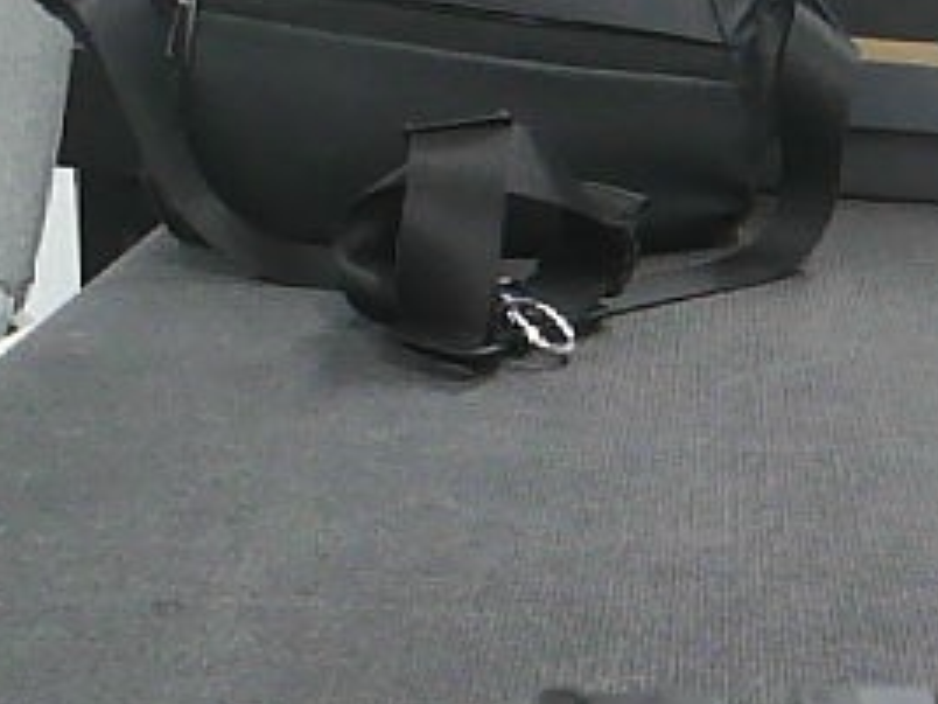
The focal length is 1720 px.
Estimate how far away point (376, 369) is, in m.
0.640
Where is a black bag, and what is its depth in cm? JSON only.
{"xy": [390, 92], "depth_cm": 75.0}
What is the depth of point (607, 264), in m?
0.699
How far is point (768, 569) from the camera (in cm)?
50.9
